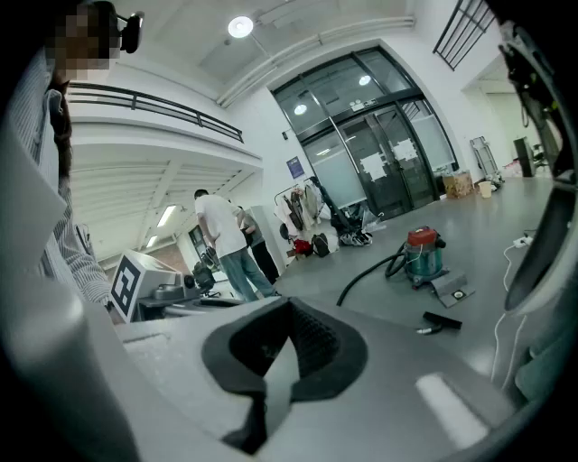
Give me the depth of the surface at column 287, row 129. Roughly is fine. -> Maybe 2.9 m.
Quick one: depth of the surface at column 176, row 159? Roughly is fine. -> The depth is 1.5 m.
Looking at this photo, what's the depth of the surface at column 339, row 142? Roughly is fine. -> About 2.8 m from the camera.
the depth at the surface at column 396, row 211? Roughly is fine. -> Approximately 2.7 m.
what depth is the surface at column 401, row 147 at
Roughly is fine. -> Depth: 2.3 m.
